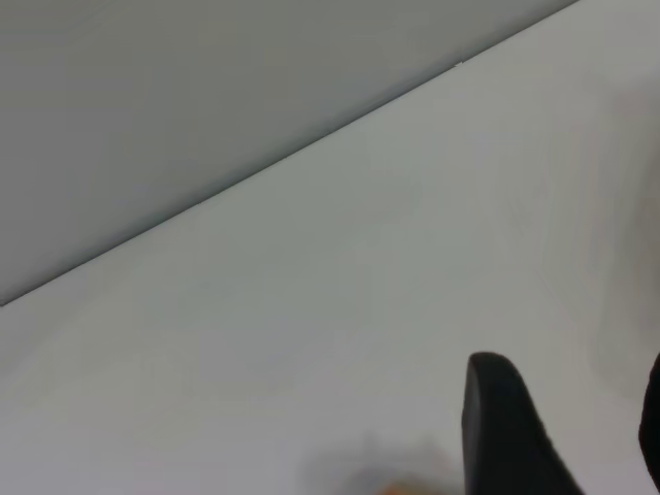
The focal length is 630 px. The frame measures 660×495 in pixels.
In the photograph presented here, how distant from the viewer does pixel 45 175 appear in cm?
43.5

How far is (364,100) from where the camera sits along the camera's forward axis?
53.7 cm

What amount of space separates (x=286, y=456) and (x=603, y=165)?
1.063 ft

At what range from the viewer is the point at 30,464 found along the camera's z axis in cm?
46.2

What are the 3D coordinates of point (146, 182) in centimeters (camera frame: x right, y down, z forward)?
(-14.7, -5.6, 49.0)

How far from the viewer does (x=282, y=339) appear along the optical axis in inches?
18.66

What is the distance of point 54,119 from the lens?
0.400 m

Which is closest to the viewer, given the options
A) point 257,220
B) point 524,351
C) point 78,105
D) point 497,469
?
point 497,469

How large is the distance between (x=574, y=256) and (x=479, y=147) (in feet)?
0.378

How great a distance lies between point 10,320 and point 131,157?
17.2cm

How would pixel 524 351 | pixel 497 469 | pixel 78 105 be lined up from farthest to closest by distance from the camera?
pixel 524 351
pixel 78 105
pixel 497 469

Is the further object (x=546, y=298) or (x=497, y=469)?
(x=546, y=298)

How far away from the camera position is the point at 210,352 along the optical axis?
0.477 m

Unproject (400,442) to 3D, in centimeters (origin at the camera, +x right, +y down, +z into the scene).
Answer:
(4.4, 12.9, 43.5)

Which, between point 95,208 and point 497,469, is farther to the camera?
point 95,208

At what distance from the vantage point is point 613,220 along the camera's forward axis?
1.560 ft

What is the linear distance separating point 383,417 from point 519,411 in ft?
1.162

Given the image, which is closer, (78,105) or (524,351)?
(78,105)

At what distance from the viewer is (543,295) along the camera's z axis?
46.1cm

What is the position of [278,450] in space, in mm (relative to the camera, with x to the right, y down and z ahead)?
(-41, 137, 444)

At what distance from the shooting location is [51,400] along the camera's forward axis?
1.570 ft

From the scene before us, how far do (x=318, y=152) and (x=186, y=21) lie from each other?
171 mm

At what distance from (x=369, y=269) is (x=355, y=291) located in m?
0.021
